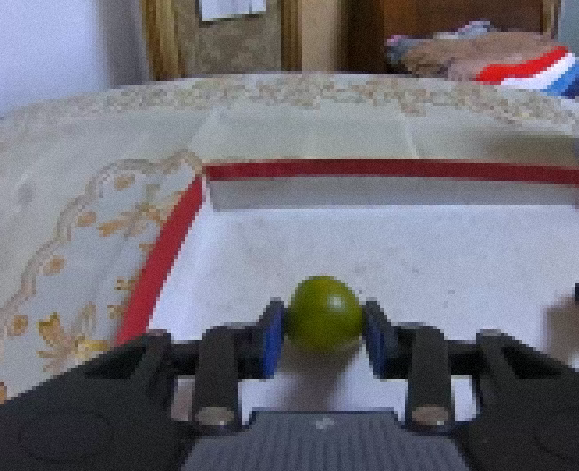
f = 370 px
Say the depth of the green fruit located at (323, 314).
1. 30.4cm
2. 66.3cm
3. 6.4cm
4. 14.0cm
4
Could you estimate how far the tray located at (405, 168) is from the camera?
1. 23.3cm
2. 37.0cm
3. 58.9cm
1
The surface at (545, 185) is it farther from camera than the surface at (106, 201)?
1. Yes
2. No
2
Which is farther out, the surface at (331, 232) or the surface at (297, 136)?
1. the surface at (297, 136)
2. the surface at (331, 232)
1
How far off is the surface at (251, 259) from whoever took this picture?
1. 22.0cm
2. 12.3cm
1
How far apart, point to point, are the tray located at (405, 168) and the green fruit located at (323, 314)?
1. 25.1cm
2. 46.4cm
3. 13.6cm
3
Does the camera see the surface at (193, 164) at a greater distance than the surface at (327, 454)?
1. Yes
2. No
1
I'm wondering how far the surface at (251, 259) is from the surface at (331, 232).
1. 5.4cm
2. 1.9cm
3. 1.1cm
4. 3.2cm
1
